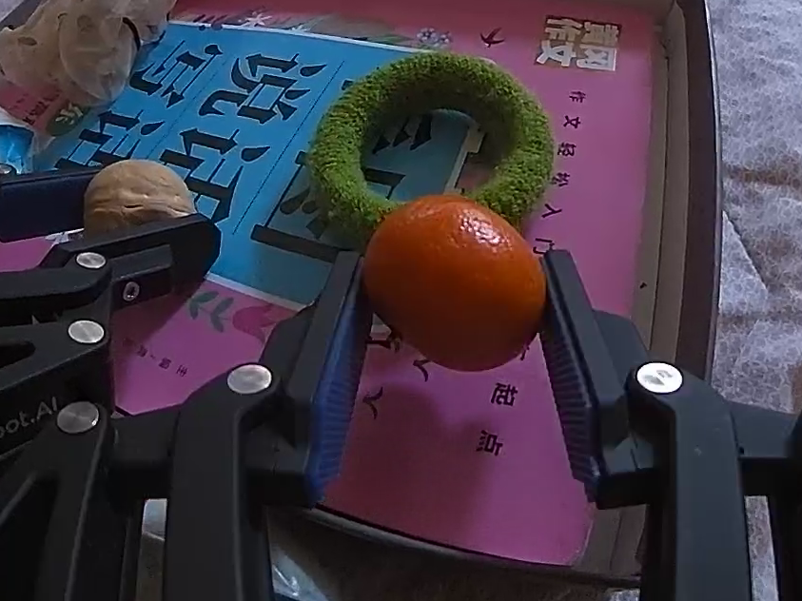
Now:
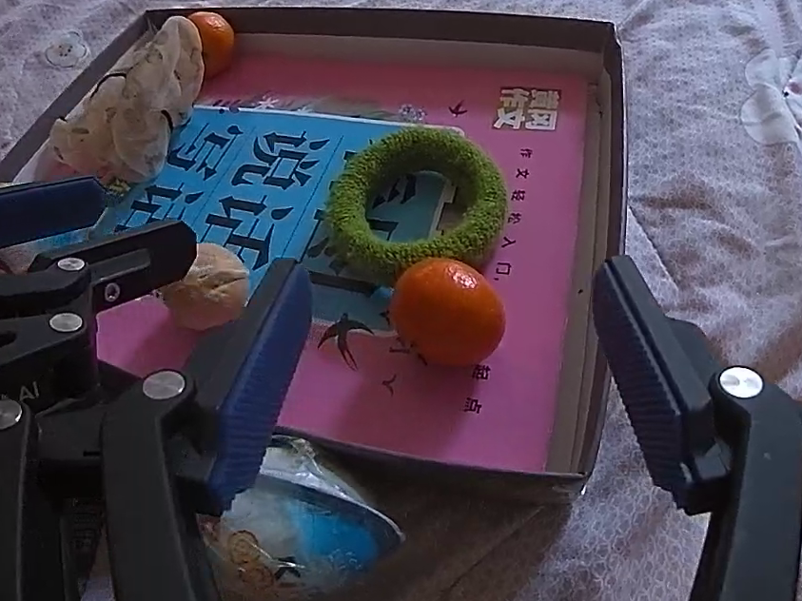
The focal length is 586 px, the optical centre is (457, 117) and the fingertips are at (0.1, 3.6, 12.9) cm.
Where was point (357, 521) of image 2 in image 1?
out of view
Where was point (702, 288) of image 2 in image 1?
[799, 292]
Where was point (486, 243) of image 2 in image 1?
[524, 211]
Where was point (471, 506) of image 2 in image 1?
[477, 582]
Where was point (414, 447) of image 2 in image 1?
[401, 511]
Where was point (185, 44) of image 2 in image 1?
out of view
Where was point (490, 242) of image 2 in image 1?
[529, 208]
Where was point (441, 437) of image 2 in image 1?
[443, 494]
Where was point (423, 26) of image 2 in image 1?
out of view
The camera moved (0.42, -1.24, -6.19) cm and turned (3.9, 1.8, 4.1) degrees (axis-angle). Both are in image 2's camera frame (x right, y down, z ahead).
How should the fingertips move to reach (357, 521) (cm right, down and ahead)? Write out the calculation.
Match in image 1: out of view, so can't triangulate
Depth by eye: about 12.4 cm
Right of the camera: about -2.6 cm
Down from the camera: about 10.5 cm
Offset = (right, down, depth) - fingertips = (-2.6, 10.5, 12.4) - (0.1, 3.6, 12.9) = (-2.7, 6.9, -0.5) cm
Is that point where the fingertips would close? no
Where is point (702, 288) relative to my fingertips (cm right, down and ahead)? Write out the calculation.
Match in image 1: (799, 292)
Lens distortion: too large to triangulate
Depth by eye: about 20.6 cm
Right of the camera: about 9.5 cm
Down from the camera: about 6.6 cm
Offset = (right, down, depth) - fingertips = (9.5, 6.6, 20.6) - (0.1, 3.6, 12.9) = (9.4, 3.0, 7.7) cm
Is that point where the fingertips would close? no
